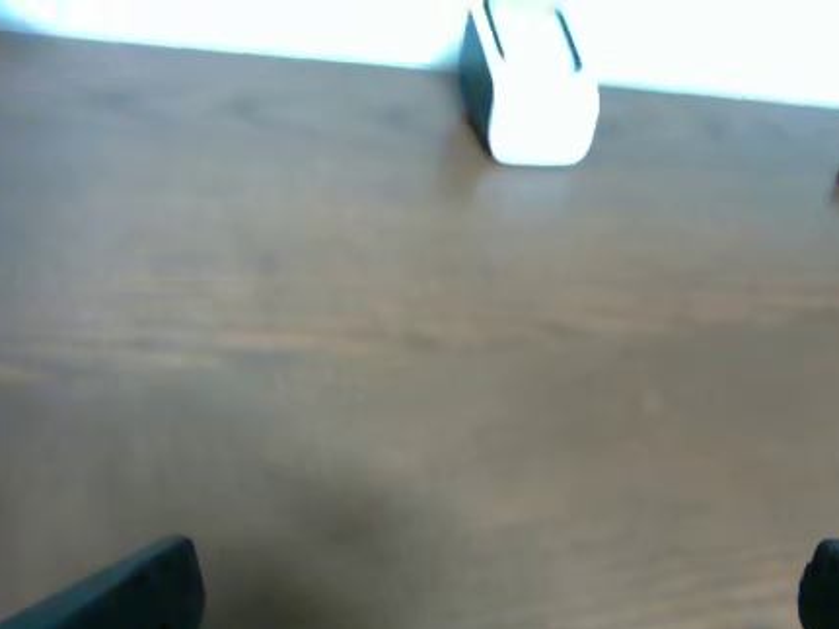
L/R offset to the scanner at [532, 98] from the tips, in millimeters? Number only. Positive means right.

25

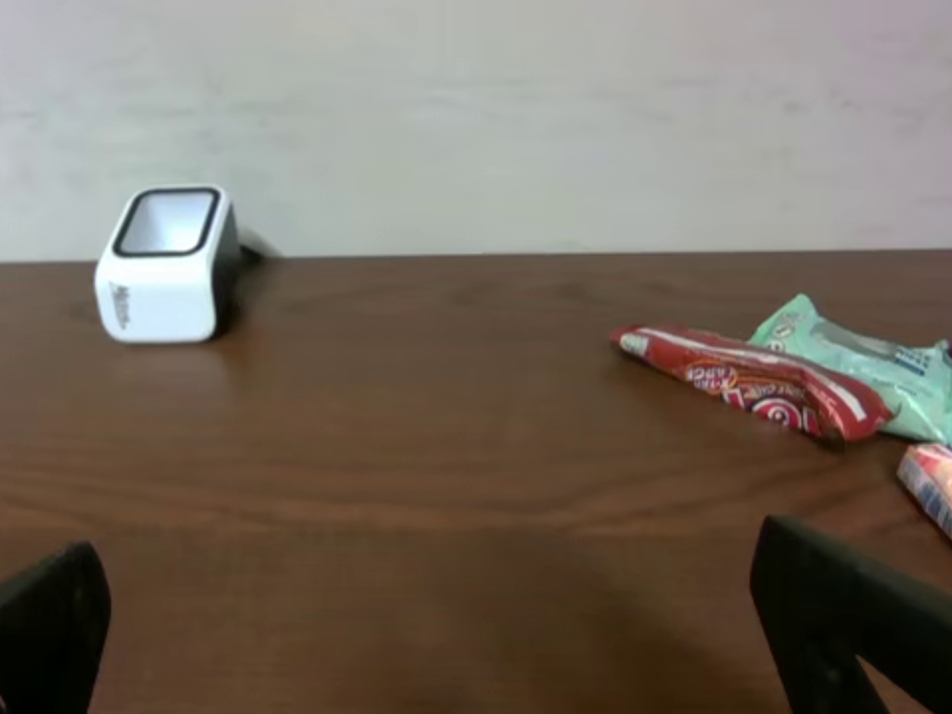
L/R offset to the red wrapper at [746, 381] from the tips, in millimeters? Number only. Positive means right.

198

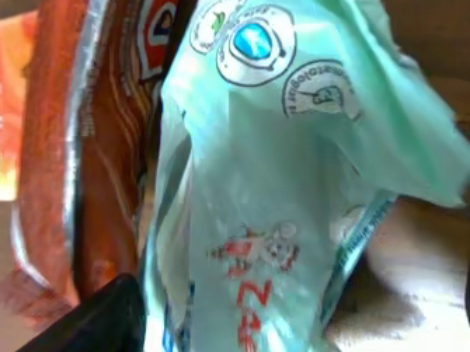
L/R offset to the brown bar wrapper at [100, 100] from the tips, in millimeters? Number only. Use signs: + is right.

-40

